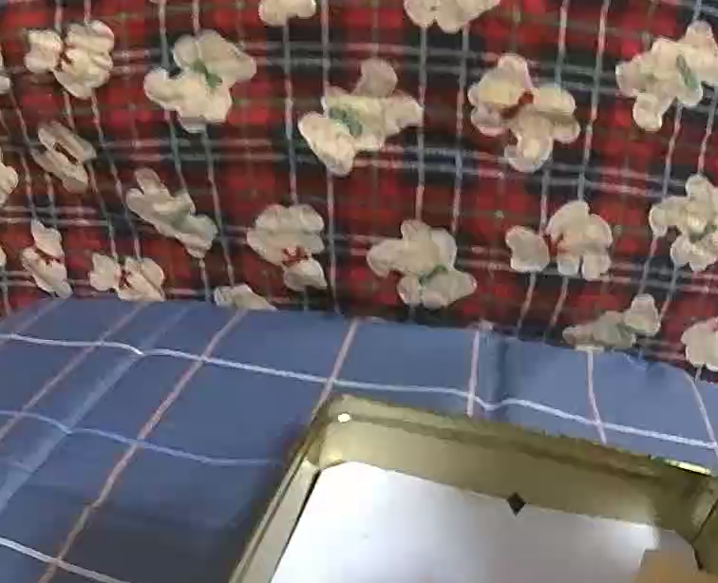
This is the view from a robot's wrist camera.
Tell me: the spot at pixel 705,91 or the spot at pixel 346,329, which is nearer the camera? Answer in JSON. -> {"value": "spot at pixel 705,91"}
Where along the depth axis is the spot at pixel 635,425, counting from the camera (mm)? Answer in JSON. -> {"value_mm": 343}
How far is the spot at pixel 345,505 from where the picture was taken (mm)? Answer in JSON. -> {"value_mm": 249}
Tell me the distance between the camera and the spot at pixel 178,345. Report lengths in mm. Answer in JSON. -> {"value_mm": 399}
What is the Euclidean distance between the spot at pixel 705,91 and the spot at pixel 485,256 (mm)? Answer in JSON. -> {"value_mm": 197}
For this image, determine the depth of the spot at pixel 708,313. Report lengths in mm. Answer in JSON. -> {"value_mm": 396}
